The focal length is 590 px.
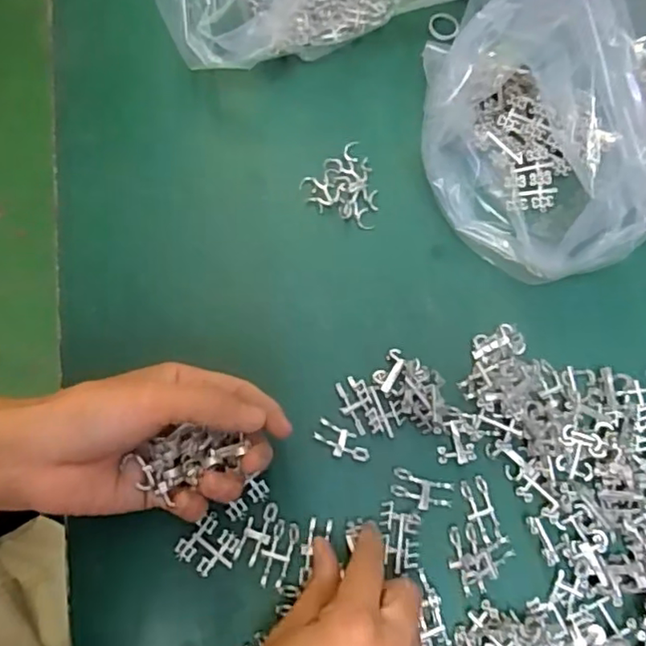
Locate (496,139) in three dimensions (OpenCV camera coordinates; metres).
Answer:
(0.116, -0.124, 0.389)

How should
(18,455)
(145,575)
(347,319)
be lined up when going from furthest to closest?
(347,319) → (145,575) → (18,455)

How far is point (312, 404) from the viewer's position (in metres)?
0.348

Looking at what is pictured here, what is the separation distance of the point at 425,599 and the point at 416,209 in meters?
0.228

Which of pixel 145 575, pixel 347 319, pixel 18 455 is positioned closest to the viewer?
pixel 18 455

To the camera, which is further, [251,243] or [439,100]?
[251,243]

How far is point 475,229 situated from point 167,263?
7.65 inches

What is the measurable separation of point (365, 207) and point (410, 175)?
0.128ft

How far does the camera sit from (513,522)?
337 millimetres

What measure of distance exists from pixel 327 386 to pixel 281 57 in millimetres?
231

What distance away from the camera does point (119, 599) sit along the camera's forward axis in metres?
0.323

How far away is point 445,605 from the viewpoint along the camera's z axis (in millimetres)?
327

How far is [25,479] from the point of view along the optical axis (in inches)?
10.73

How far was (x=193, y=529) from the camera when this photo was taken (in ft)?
1.092

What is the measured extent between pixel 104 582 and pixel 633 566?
0.921 feet

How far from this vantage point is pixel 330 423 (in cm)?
34.7

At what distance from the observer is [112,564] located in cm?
32.6

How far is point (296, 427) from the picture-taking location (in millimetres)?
345

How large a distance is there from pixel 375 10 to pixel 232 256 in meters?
0.214

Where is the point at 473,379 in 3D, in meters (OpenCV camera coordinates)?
(0.088, 0.032, 0.349)

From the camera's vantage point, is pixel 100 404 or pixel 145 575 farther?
pixel 145 575

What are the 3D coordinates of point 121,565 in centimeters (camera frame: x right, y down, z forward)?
(-10.7, 12.8, 32.7)

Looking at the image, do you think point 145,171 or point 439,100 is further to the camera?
point 145,171
